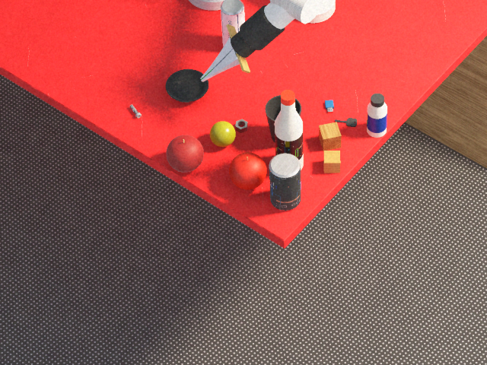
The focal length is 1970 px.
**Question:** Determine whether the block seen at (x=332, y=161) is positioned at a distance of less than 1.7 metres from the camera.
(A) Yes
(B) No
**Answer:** B

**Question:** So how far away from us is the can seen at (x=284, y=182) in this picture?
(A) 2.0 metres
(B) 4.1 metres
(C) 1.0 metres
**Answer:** B

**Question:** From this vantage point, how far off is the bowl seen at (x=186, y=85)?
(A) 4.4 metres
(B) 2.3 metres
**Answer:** A

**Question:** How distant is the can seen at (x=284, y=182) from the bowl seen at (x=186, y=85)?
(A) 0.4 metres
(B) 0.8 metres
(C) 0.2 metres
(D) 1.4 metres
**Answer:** A

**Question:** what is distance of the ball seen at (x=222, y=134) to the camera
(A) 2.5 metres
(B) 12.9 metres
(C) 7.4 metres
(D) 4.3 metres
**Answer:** D

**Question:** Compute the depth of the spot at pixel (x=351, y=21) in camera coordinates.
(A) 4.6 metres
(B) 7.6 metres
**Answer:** A

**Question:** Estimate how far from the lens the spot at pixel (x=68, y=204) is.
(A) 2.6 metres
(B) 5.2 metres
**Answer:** B

